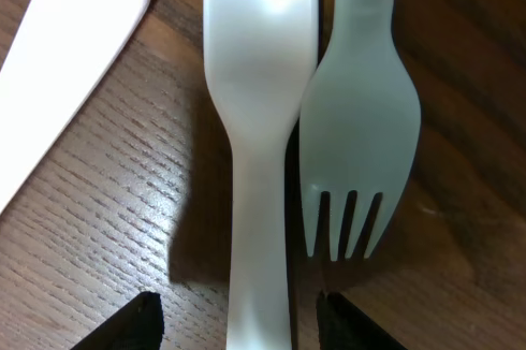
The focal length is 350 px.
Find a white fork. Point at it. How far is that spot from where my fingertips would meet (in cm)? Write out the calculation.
Where the fingertips would meet: pixel (232, 311), depth ≈ 9.5 cm
White fork: pixel (360, 113), depth ≈ 7.8 cm
Ahead = object depth - fingertip depth = 7.8 - 9.5 = -1.7 cm
Right of the fingertips ≈ 2.9 cm
Down from the fingertips ≈ -5.1 cm
Total distance = sqrt(ahead^2 + right^2 + down^2) = sqrt((-1.7)^2 + 2.9^2 + (-5.1)^2) = 6.1 cm
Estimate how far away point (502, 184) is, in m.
0.087
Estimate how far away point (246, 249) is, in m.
0.096
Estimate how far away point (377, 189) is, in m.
0.082
